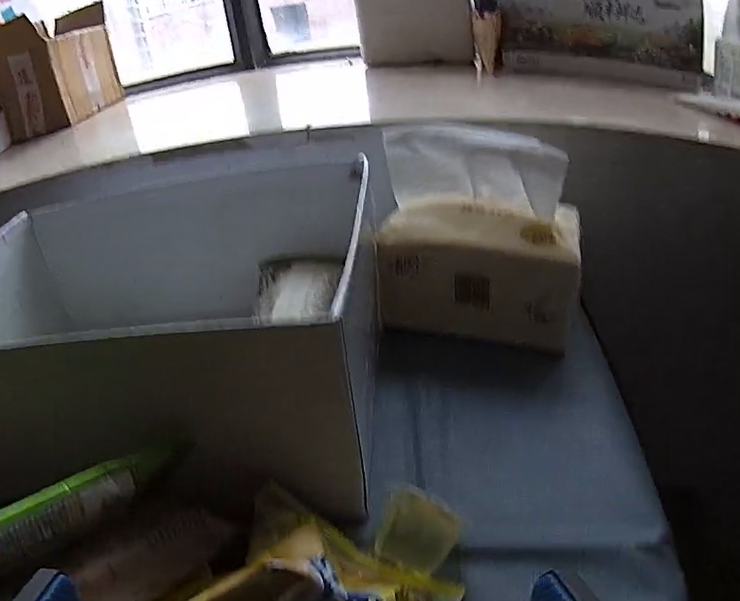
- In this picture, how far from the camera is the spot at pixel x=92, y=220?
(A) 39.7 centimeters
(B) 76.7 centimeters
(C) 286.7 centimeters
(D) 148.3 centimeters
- A
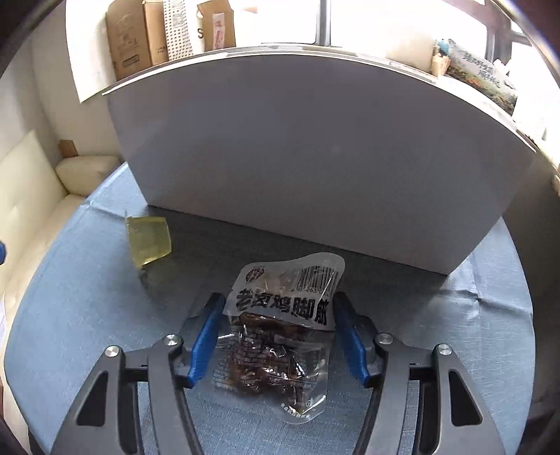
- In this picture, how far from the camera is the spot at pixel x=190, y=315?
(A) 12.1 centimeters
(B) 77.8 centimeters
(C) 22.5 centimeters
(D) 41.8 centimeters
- A
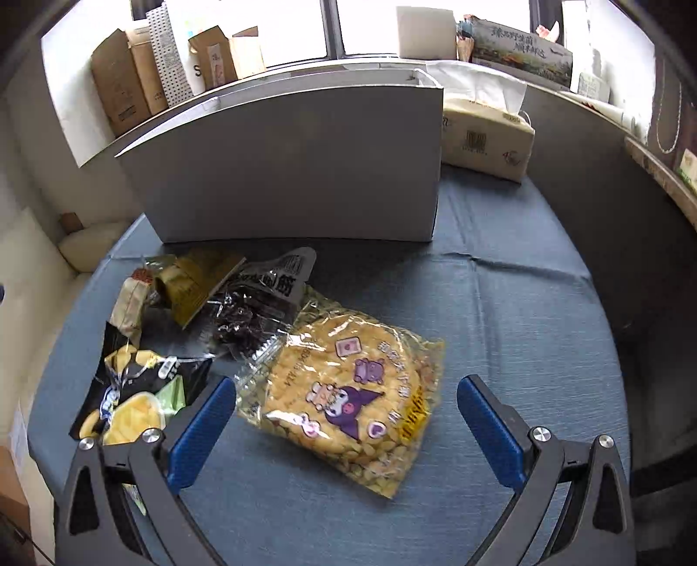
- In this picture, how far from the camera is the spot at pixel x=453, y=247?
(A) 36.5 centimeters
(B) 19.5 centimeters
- B
